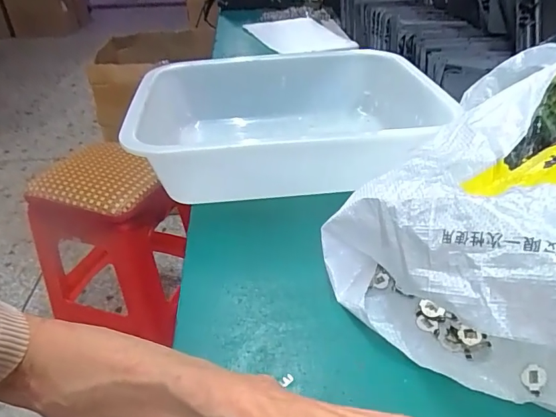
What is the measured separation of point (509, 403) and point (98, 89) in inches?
60.65

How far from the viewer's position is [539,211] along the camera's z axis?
23.5 cm

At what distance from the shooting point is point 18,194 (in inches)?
80.51

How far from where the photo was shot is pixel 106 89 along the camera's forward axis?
148.4cm

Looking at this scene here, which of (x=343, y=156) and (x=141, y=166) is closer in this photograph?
(x=343, y=156)

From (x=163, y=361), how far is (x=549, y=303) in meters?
0.222

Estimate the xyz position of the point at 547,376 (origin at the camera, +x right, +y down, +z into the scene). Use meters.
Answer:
(0.187, 0.116, 0.298)

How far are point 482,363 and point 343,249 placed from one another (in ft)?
0.452

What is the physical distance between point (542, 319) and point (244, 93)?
1.827ft

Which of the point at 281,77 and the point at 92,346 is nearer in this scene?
the point at 92,346

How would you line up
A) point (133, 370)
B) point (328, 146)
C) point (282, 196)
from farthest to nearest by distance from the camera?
point (282, 196), point (328, 146), point (133, 370)

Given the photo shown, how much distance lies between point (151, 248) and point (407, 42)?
40.96 inches

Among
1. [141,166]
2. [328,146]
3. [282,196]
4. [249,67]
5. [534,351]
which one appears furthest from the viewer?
[141,166]

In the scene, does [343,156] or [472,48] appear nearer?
[343,156]

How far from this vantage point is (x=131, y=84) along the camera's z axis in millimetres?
1430

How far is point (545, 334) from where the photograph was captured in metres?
0.216

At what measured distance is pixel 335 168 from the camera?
18.47 inches

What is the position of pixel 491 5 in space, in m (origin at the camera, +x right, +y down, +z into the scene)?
(0.344, -0.327, 0.692)

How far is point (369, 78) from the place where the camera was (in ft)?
2.149

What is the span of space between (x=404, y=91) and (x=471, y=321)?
1.482 ft

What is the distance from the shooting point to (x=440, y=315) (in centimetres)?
35.1

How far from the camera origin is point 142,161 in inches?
40.88

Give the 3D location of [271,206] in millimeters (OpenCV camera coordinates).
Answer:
(-8, -2, 510)
